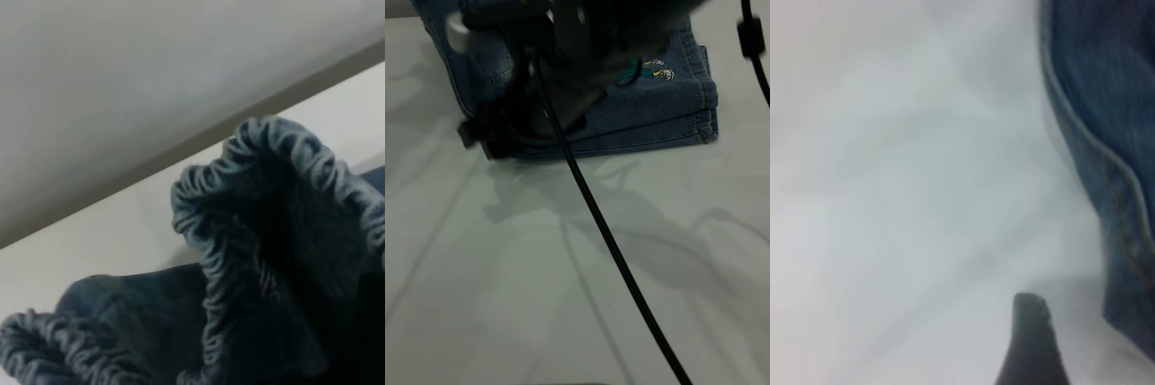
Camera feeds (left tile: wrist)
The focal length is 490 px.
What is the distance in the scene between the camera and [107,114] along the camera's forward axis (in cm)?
47.1

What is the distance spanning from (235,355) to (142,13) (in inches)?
13.93

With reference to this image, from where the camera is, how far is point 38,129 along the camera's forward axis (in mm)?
443

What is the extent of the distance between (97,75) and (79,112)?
44 millimetres

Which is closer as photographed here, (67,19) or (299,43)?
(67,19)

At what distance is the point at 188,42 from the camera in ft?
1.467

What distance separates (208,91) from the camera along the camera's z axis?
1.707ft

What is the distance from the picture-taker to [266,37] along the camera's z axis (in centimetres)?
49.7

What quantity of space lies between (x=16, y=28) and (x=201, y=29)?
6.38 inches

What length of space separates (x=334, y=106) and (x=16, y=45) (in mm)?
298

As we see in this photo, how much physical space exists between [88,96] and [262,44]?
18.6cm

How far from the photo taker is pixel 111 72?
43.0 cm

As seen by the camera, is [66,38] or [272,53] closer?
[66,38]

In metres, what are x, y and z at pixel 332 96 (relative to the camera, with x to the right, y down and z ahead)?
(0.142, -0.097, 0.497)

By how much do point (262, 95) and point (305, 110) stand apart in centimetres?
9.6

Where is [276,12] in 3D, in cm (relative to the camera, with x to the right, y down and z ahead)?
(8.1, -17.5, 47.9)

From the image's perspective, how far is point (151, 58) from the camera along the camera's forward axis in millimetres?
440

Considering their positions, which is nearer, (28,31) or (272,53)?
(28,31)

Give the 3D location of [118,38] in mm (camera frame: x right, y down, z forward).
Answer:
(-60, -125, 403)

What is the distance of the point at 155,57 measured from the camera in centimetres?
44.1

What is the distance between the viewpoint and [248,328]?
3.88 inches
